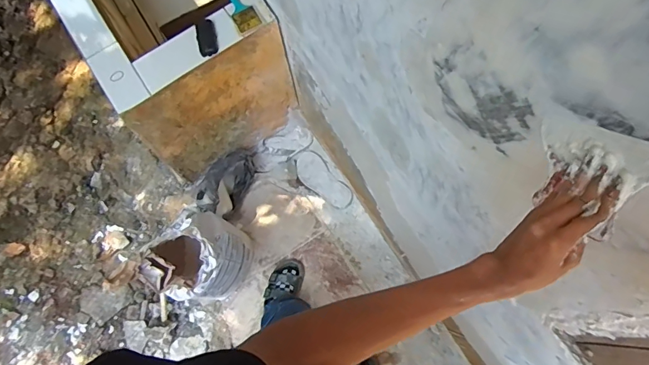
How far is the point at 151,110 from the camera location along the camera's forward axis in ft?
4.02

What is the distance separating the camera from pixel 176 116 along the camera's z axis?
1.30 m

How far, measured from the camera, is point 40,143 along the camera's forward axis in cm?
193.7

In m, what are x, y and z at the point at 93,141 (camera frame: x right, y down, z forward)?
(-1.044, -0.185, 1.914)

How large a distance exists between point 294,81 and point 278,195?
453mm

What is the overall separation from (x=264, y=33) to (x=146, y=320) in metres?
1.23

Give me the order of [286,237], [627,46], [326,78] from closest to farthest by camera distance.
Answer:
[627,46], [326,78], [286,237]

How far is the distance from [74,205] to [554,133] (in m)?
1.97

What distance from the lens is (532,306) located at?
29.79 inches

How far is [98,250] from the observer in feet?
5.97

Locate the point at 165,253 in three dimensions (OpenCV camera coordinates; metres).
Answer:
(-0.475, 0.214, 1.268)

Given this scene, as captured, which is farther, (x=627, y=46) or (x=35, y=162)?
(x=35, y=162)

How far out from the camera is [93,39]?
1.26 meters

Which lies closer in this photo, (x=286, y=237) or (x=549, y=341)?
(x=549, y=341)

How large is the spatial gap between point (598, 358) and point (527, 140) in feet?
1.32

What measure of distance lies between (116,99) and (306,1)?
59.8 cm

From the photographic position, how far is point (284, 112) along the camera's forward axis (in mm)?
1644

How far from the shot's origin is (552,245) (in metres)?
0.40

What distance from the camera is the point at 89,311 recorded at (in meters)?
1.78

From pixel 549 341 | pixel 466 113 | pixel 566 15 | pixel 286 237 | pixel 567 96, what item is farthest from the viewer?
pixel 286 237

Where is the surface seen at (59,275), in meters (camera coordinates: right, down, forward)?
(-1.142, 0.402, 1.825)

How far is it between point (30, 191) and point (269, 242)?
44.70 inches

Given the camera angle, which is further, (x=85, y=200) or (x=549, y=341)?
(x=85, y=200)
